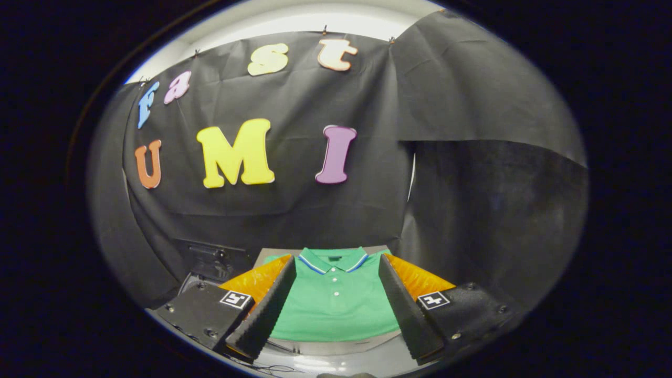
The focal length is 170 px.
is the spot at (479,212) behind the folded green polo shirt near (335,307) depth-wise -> yes
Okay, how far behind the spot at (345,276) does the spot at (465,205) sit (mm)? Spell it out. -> one hundred twenty-seven millimetres
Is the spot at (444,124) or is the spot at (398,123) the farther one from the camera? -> the spot at (398,123)
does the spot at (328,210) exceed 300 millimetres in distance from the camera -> yes
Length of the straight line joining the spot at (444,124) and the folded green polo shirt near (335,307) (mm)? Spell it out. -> six hundred twenty-nine millimetres
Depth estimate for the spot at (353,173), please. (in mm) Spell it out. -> seven hundred forty-four millimetres
